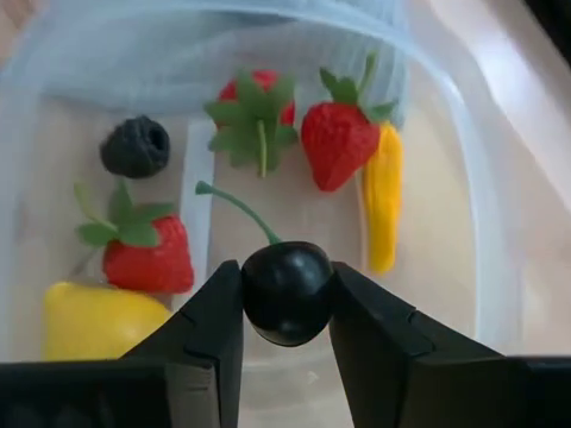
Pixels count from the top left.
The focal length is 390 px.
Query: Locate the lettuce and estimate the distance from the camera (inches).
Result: Lettuce not visible
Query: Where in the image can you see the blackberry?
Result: [135, 145]
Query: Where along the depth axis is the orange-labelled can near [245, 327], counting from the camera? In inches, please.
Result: Orange-labelled can not visible
